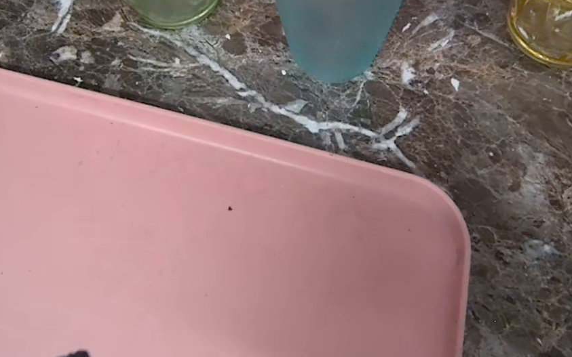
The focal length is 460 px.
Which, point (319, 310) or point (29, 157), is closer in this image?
point (319, 310)

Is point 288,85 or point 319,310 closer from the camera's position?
point 319,310

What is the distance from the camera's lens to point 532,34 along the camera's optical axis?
0.269 m

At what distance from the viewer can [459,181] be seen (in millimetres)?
263

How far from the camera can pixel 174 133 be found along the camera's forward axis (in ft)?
0.905

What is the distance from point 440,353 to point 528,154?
0.395 feet

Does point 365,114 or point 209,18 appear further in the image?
point 209,18

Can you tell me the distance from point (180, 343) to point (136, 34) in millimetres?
186

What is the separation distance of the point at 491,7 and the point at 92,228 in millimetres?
286

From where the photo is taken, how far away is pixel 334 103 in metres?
0.282

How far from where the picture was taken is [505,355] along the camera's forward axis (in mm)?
234

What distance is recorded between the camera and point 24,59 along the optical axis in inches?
11.90

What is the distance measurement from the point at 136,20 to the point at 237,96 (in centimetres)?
9.2

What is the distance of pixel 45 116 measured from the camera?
28.3 cm

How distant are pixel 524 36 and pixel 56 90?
0.294 metres

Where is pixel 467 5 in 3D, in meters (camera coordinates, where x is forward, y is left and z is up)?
(0.303, -0.127, 0.114)

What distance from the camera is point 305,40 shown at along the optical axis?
0.820ft

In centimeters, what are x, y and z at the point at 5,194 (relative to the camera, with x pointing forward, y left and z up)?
(26.9, 15.8, -0.7)

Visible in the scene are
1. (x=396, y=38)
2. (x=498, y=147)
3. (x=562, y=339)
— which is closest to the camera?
(x=562, y=339)

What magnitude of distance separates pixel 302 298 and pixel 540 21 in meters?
0.203

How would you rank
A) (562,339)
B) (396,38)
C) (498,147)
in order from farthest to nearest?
(396,38) > (498,147) > (562,339)

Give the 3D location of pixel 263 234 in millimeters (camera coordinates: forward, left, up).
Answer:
(255, 11, -27)

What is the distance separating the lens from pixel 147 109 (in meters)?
0.272
